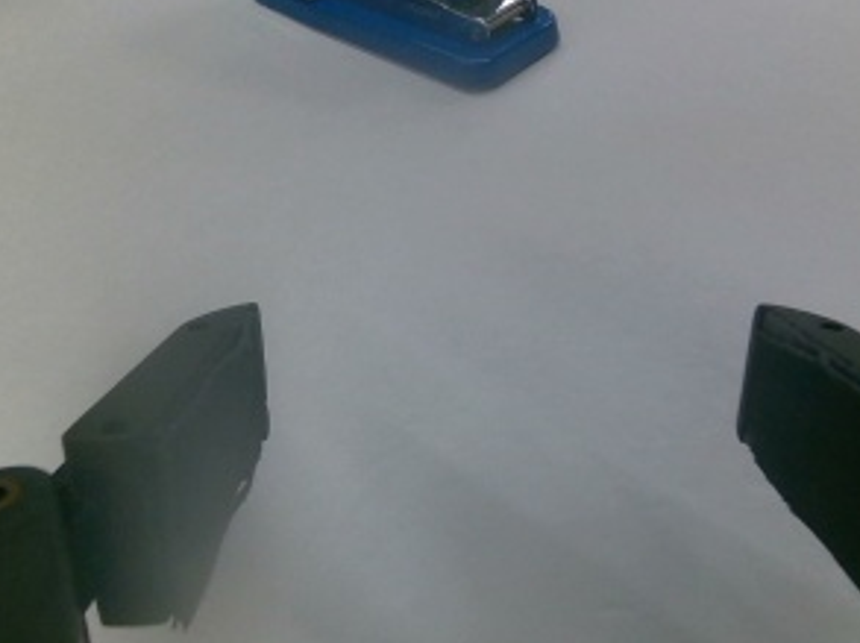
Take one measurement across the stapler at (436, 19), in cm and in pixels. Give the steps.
Actual size ≈ 10.1 cm
Edge pixels: (297, 19), (553, 19)
Size in pixels = 553 − 297 = 256 px
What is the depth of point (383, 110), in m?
0.217
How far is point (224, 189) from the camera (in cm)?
19.5
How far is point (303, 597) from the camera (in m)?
0.119
